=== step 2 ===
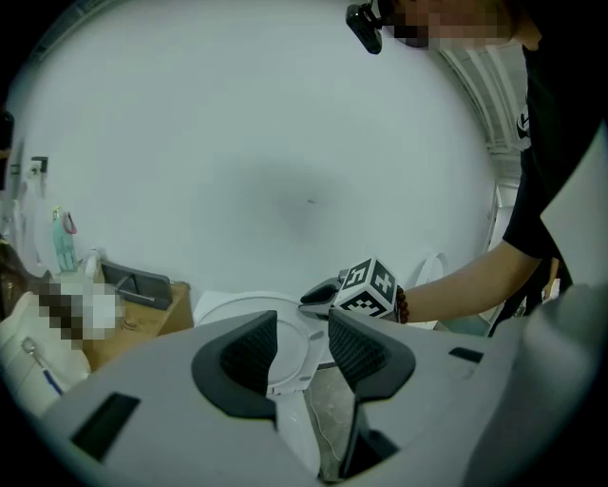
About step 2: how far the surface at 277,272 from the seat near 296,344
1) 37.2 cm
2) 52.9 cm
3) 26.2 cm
3

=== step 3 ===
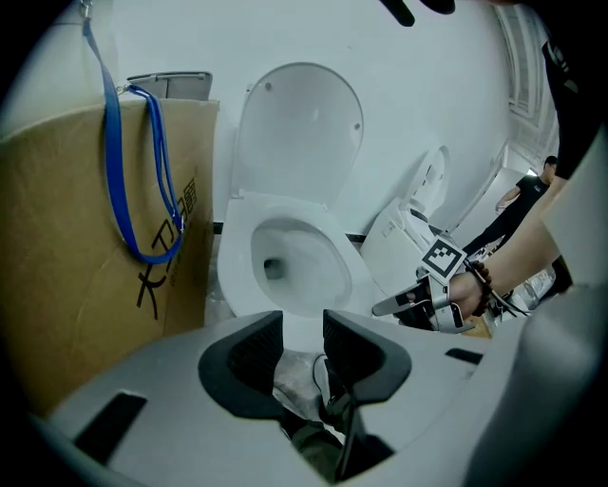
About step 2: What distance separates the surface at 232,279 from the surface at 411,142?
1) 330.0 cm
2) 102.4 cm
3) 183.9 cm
2

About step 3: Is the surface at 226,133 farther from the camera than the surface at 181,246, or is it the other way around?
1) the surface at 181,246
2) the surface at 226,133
2

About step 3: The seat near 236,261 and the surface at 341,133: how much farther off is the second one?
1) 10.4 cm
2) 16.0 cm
1

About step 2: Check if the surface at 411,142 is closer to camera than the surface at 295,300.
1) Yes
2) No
2

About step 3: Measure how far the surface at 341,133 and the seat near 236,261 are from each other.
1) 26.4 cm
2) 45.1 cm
2

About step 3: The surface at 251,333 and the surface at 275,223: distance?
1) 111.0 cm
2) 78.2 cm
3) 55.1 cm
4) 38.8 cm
4

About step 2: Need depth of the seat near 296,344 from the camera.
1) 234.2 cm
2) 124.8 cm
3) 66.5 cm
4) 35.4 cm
4

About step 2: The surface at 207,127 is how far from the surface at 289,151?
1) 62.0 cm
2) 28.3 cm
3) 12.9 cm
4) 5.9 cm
2

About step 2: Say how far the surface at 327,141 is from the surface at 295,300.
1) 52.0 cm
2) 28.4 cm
1

